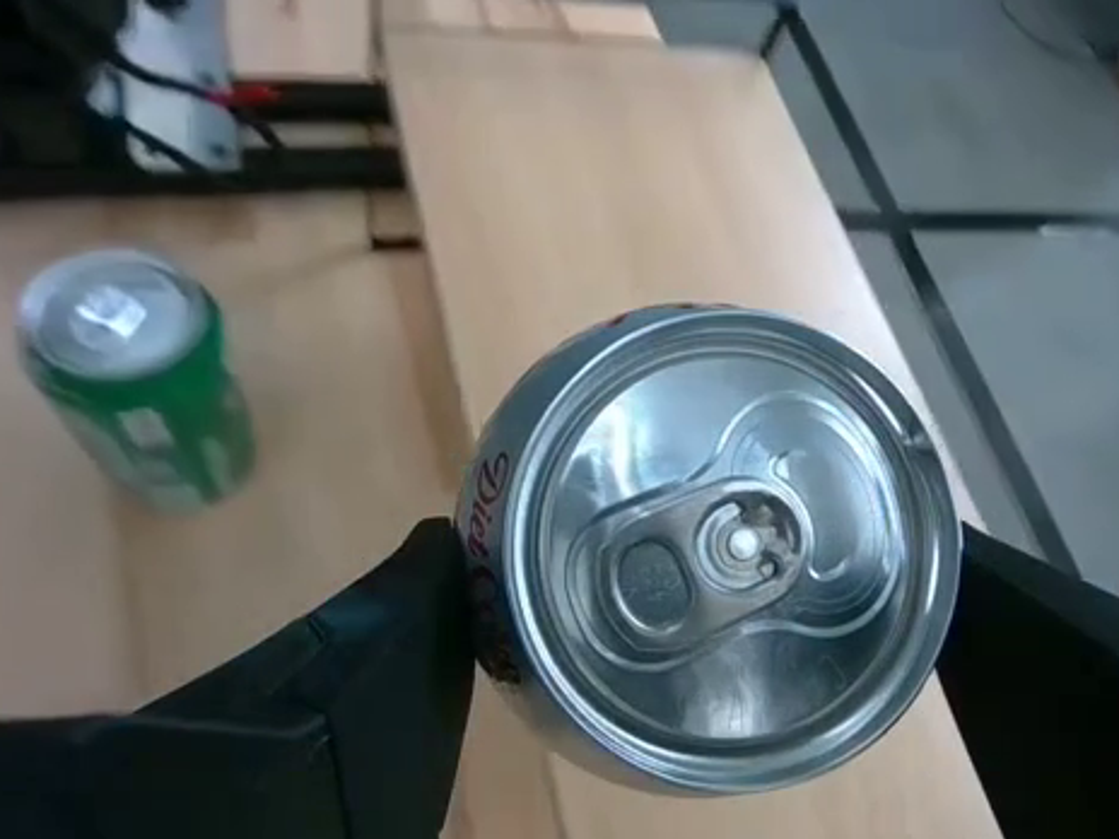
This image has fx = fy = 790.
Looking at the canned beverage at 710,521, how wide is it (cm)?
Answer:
5.8
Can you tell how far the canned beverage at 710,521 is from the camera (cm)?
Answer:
8.9
